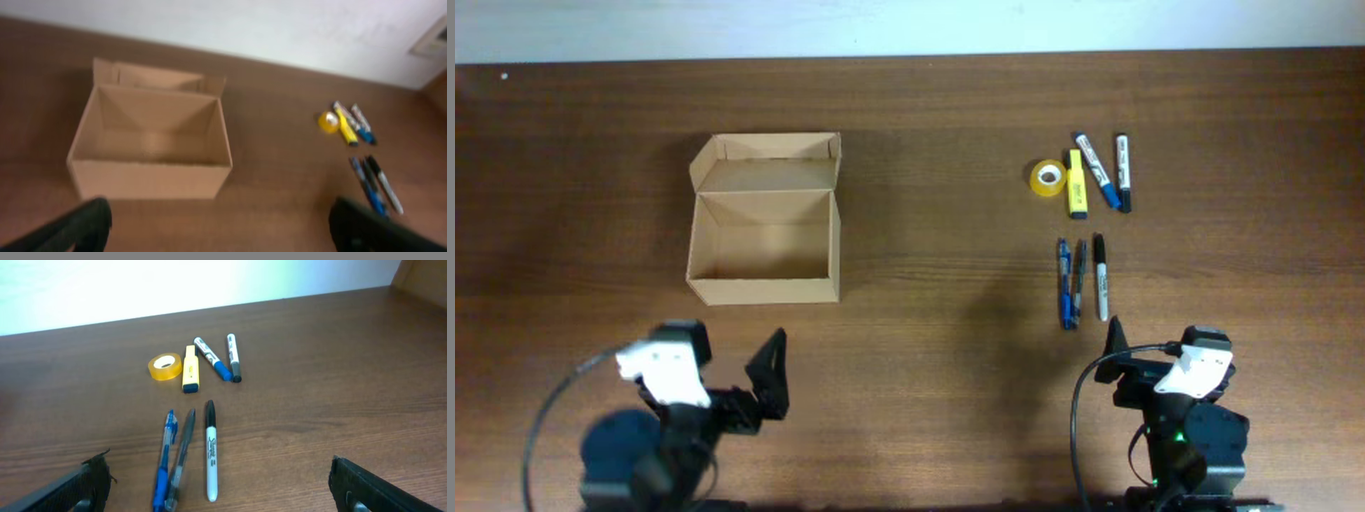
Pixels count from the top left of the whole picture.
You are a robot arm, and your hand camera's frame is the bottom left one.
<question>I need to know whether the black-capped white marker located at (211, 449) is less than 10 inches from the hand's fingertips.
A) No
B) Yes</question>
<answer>B)</answer>
